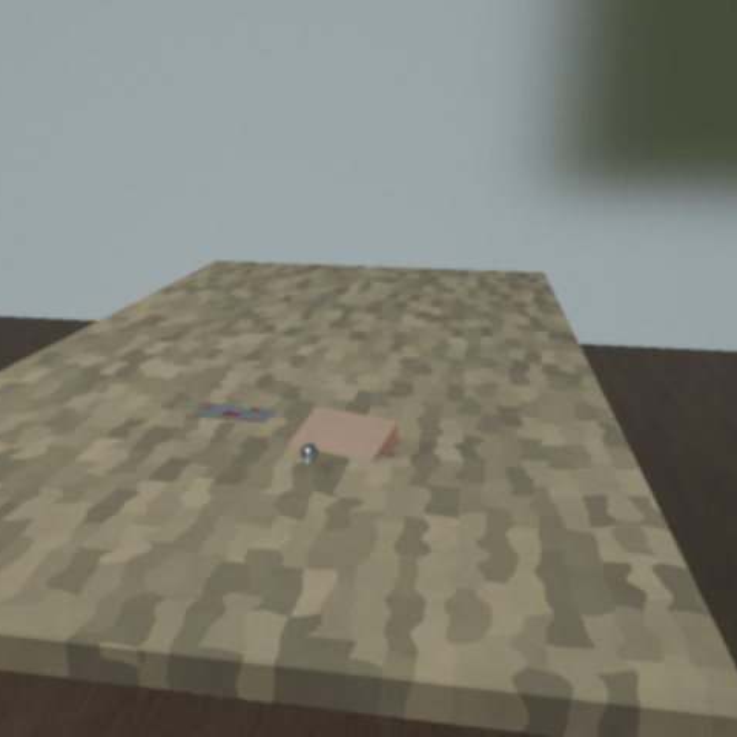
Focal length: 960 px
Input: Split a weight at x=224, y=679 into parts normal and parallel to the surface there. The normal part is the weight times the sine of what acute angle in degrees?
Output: approximately 0°
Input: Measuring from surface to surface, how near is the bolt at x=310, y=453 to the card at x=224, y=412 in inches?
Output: approximately 5.1 inches
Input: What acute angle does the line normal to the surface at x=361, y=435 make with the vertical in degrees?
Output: approximately 26°
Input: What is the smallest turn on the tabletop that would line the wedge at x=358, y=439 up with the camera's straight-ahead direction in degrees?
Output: approximately 62°
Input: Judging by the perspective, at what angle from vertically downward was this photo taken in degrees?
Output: approximately 76°
